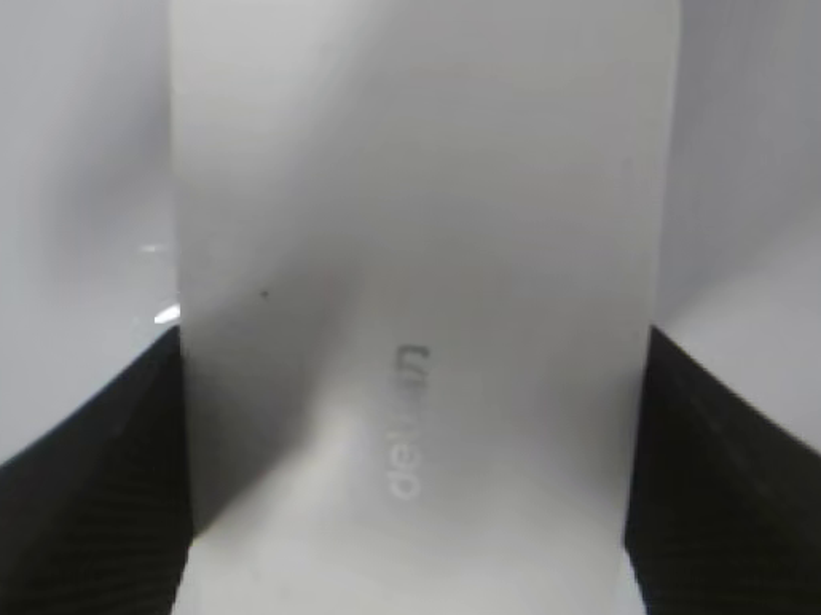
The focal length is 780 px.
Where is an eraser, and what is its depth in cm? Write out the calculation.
Location: (420, 257)
Opposite edges: (180, 253), (656, 253)
Size in pixels = 656 - 180 = 476 px
Actual size ~ 6.2 cm
Depth = focal length * actual size / size in pixels = 780 * 6.2 / 476 = 10.2 cm
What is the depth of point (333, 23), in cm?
9.7
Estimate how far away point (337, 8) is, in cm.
9.6
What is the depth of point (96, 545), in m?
0.07
